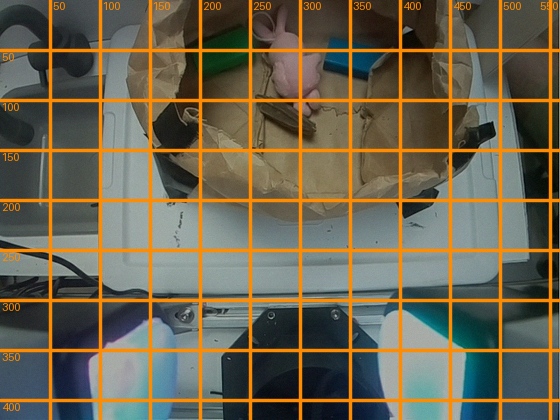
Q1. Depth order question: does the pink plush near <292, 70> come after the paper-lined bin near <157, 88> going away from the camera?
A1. yep

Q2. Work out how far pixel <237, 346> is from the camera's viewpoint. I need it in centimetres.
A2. approximately 26.4 centimetres

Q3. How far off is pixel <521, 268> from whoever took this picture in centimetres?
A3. approximately 28.5 centimetres

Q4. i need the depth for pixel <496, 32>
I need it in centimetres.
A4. approximately 26.1 centimetres

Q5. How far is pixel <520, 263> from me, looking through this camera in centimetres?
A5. approximately 28.5 centimetres

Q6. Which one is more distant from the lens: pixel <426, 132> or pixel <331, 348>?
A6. pixel <426, 132>

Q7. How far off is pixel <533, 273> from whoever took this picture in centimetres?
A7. approximately 28.5 centimetres

